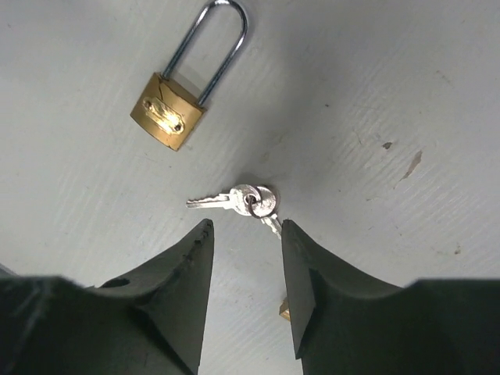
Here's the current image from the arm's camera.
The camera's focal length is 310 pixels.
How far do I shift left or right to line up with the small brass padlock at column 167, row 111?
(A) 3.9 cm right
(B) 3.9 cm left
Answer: B
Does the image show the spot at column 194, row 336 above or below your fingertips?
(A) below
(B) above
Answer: A
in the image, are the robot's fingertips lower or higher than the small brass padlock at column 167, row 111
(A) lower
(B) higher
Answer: A
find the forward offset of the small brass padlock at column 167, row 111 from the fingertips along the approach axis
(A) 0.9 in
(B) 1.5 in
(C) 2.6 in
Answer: B
